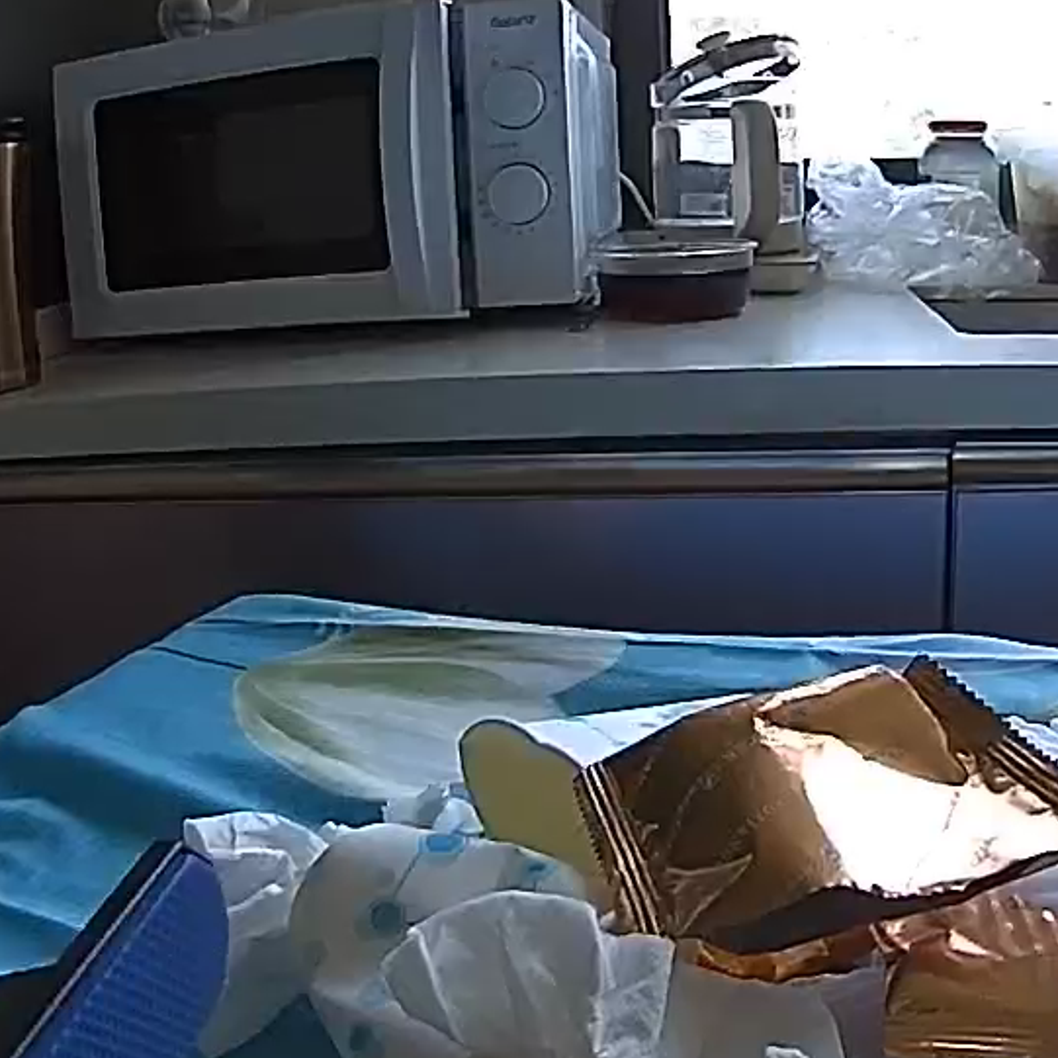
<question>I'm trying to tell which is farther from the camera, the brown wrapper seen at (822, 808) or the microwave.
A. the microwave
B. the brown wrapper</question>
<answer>A</answer>
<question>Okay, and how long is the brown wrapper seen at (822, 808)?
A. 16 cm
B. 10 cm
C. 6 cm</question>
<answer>B</answer>
